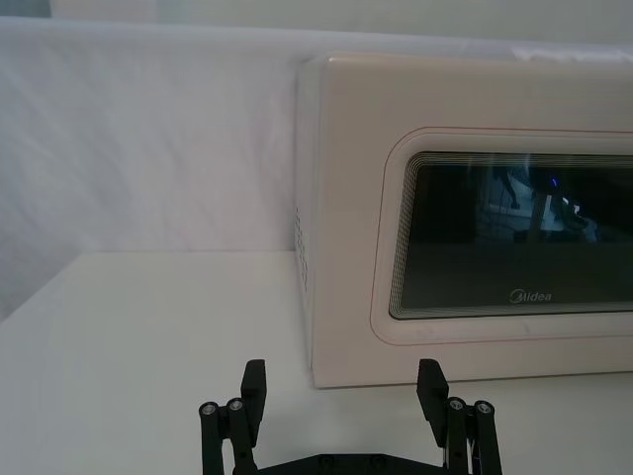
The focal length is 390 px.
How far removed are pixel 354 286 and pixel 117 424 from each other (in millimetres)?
209

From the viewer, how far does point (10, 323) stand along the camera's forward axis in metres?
0.398

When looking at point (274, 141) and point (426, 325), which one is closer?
point (426, 325)

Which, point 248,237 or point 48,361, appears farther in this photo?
point 248,237

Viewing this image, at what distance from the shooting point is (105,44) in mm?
459

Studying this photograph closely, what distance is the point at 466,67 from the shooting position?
0.728 feet

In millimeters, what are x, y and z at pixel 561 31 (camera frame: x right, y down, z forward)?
(390, -335, 629)

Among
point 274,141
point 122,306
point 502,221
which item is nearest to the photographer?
point 502,221

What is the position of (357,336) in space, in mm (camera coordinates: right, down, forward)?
(28, 74, 294)

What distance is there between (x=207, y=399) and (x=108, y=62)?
407 mm

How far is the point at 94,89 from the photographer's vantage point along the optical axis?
0.479 m

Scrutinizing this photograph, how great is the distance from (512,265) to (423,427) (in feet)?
0.455

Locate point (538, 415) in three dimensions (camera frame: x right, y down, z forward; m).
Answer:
(0.169, 0.138, 0.301)

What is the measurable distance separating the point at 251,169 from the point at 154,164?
12.9 cm

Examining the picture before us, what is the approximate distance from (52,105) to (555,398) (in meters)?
0.623

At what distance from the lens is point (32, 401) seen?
0.309 meters

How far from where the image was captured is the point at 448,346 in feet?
1.005

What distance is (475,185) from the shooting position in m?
0.258

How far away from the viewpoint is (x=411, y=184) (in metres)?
0.250

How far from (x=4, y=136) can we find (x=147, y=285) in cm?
26.4

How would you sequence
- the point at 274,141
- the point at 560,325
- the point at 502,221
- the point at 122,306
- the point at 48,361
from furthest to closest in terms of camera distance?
the point at 274,141, the point at 122,306, the point at 48,361, the point at 560,325, the point at 502,221

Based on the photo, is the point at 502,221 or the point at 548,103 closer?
the point at 548,103

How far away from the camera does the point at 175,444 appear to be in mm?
281
